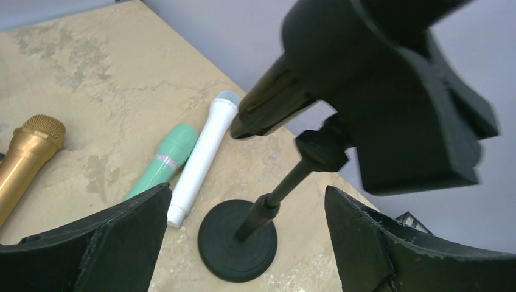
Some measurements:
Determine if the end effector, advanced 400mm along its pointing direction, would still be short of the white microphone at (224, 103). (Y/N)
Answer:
N
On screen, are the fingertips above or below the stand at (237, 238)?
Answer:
above
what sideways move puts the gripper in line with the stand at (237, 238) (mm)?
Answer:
left by 24mm
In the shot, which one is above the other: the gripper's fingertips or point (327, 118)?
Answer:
point (327, 118)
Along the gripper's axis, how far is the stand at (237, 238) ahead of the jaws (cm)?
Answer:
5.8cm
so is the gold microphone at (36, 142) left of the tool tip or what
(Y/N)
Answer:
Y
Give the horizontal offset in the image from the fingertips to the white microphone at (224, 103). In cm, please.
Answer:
left by 5.1cm
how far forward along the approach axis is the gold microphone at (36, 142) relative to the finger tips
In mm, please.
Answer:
136mm
